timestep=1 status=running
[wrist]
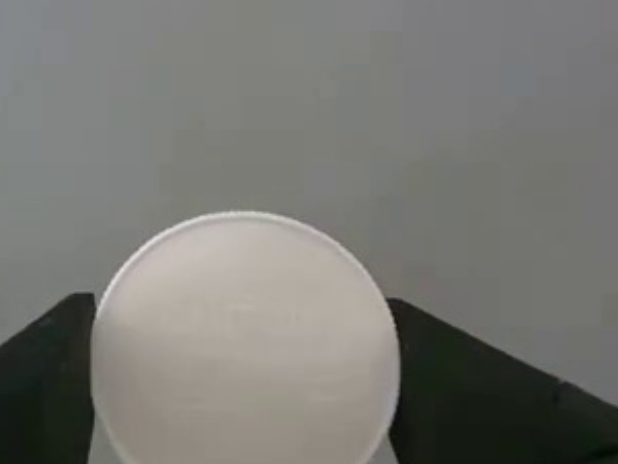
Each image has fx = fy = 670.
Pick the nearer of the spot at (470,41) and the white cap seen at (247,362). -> the white cap seen at (247,362)
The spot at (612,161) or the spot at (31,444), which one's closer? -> the spot at (31,444)
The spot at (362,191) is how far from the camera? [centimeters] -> about 20.6 cm
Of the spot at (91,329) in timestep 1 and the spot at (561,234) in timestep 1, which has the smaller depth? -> the spot at (91,329) in timestep 1
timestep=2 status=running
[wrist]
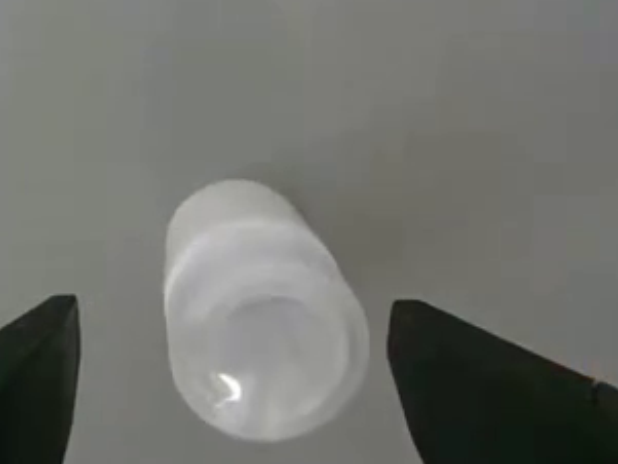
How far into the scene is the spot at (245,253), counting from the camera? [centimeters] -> about 11.9 cm
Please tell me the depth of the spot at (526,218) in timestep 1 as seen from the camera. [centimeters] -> about 21.6 cm
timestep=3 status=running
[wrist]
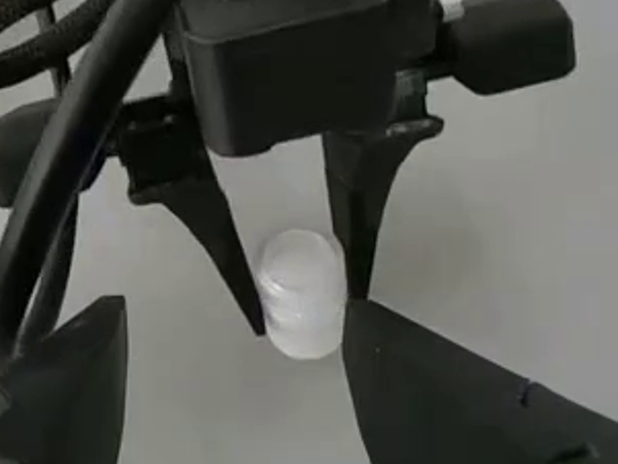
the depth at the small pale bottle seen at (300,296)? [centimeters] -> about 23.9 cm
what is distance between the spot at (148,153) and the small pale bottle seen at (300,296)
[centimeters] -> about 7.4 cm
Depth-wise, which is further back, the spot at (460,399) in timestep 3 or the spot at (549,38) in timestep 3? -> the spot at (549,38) in timestep 3
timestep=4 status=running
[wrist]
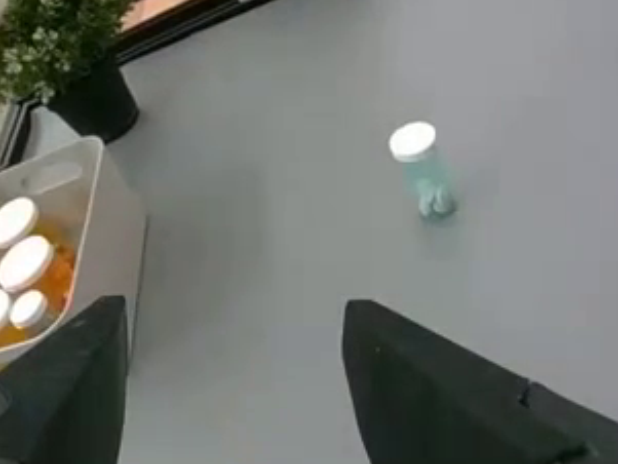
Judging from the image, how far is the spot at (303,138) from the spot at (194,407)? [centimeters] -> about 23.0 cm
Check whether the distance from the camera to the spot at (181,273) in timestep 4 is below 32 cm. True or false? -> false
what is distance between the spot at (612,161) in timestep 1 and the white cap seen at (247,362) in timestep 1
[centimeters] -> about 16.1 cm
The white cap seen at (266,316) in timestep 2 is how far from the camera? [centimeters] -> about 10.9 cm
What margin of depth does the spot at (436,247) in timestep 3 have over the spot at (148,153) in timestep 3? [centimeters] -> about 10.2 cm
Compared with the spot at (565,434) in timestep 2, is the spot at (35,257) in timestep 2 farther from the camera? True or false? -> true
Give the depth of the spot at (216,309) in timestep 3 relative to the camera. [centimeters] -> about 30.3 cm
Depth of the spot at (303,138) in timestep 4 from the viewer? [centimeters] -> about 53.0 cm
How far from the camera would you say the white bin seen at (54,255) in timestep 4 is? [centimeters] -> about 45.1 cm
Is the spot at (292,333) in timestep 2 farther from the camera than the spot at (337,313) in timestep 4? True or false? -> false
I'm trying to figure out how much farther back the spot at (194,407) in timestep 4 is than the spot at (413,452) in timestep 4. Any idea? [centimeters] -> about 31.8 cm
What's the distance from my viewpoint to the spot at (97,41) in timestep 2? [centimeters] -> about 14.4 cm
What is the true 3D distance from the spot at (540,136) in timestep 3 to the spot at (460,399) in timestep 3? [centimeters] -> about 28.3 cm
